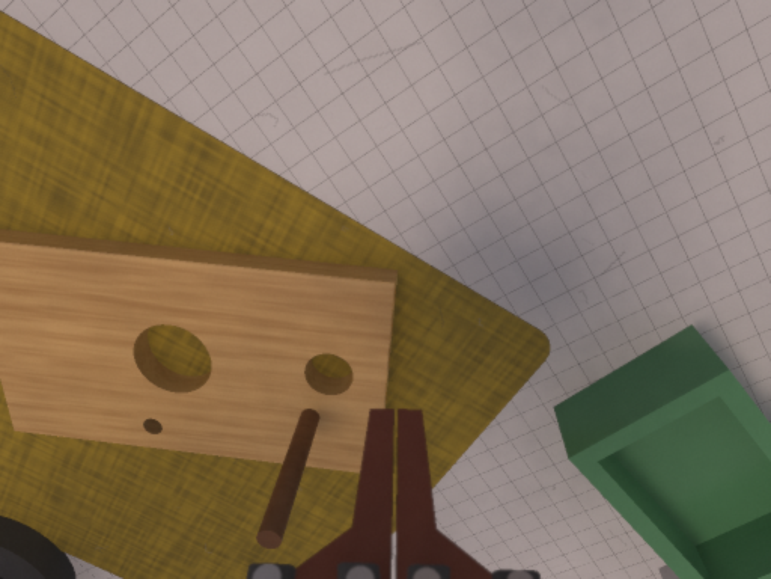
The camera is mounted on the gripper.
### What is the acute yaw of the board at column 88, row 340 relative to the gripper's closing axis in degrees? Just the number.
4

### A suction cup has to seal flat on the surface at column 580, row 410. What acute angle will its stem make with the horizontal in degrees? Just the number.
0

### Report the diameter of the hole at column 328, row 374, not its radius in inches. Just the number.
0.9

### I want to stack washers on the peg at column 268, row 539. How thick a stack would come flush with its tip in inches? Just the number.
2.7

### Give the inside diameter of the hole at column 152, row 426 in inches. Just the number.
0.4

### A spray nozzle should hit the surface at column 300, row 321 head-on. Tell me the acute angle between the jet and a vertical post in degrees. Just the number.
0

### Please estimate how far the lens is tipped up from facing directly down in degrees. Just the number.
26

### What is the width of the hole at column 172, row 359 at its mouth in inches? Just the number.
1.4

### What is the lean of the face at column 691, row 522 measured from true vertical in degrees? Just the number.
90

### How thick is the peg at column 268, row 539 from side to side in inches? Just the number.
0.4

